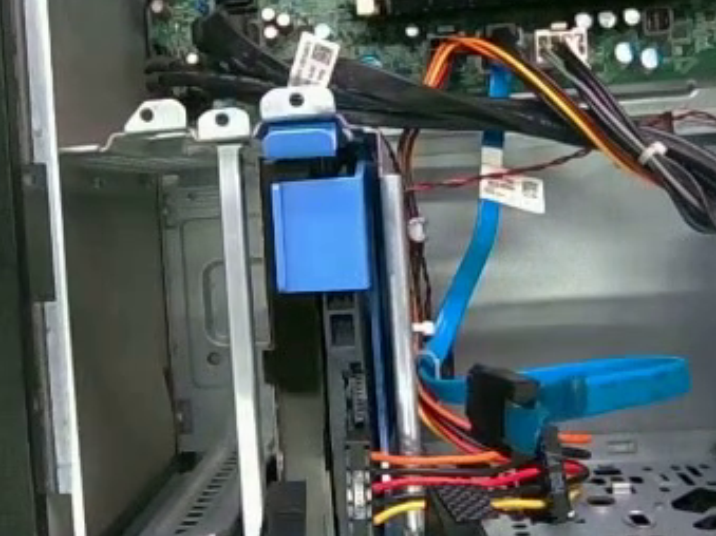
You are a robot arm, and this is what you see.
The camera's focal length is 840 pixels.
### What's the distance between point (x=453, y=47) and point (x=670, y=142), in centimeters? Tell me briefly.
8.0 centimeters

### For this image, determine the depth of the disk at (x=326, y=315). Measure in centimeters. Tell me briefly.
Close to 20.2 centimeters.

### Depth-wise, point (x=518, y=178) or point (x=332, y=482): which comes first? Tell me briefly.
Point (x=332, y=482) sits closer.

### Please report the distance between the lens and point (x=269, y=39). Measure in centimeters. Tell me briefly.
Point (x=269, y=39) sits about 32.1 centimeters away.

